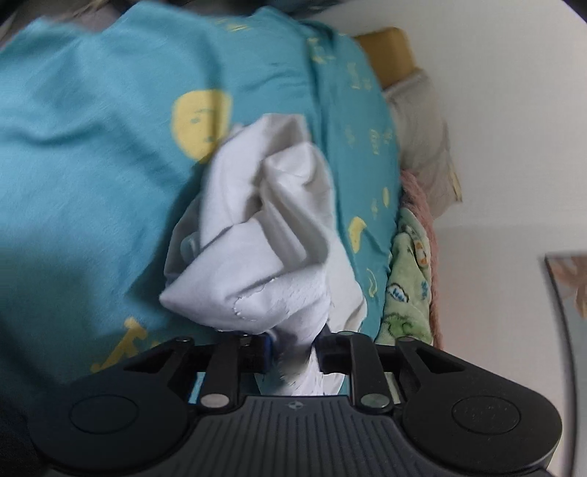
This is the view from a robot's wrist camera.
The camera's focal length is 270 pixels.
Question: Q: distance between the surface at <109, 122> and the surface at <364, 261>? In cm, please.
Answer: Close to 55.1 cm.

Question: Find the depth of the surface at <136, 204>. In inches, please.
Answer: I'd estimate 5.7 in.

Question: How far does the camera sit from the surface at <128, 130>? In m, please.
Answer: Around 0.130 m.

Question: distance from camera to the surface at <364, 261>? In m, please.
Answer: The depth is 0.595 m.

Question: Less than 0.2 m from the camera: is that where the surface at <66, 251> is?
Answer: Yes.

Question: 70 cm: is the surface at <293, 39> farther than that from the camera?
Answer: No.

